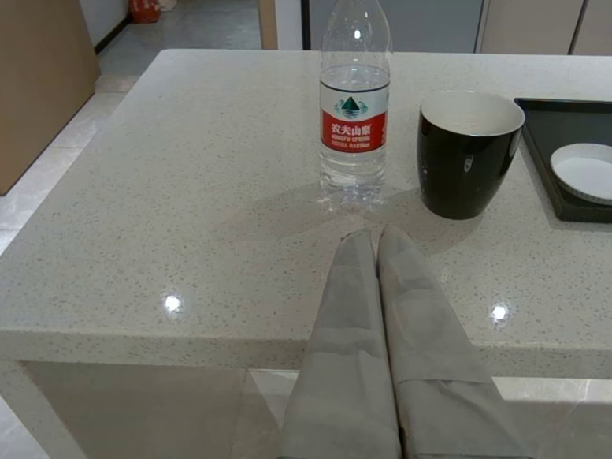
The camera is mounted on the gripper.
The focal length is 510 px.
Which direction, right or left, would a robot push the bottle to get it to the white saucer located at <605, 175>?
right

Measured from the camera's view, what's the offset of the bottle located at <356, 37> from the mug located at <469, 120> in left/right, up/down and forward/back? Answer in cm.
left by 11.1 cm, up by 4.2 cm, back by 7.8 cm

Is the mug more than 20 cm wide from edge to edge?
no

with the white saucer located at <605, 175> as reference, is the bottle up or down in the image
up

